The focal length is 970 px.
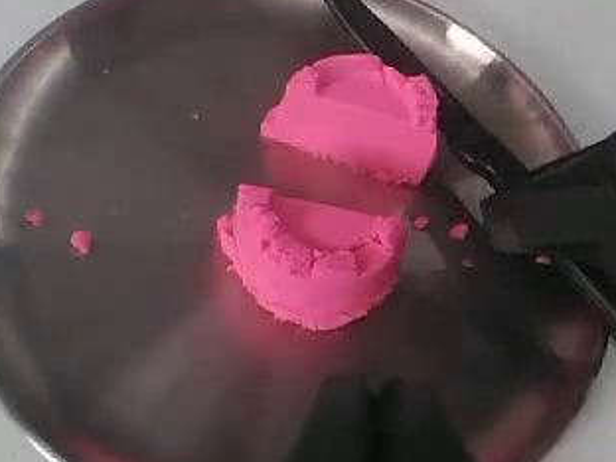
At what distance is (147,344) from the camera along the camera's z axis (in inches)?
13.99

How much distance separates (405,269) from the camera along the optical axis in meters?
0.391

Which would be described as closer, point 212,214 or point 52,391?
point 52,391

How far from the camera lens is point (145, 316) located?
1.183 ft

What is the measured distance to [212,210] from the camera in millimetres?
389

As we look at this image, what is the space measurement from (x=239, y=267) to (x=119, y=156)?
7.0cm

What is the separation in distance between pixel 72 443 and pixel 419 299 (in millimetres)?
141

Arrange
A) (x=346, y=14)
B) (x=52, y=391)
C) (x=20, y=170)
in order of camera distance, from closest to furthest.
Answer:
(x=52, y=391) < (x=20, y=170) < (x=346, y=14)

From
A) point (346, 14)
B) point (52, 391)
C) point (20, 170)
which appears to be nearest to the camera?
point (52, 391)

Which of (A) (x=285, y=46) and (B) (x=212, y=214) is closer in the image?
(B) (x=212, y=214)

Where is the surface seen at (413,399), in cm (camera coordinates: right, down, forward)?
(1.2, 1.9, 10.8)

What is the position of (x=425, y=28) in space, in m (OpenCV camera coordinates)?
(0.055, -0.095, 0.448)

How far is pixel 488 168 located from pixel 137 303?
0.152 meters

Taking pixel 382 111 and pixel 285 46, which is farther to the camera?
pixel 285 46

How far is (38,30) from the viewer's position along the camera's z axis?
1.388 ft

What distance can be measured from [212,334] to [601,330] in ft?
0.503

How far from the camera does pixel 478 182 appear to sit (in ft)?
1.384

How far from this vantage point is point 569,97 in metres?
0.462

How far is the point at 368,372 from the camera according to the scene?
14.33 inches

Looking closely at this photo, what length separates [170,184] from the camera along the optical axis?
392 millimetres

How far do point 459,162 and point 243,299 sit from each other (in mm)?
120

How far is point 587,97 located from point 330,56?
129mm

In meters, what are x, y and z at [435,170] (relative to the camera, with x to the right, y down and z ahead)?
(0.056, -0.026, 0.422)
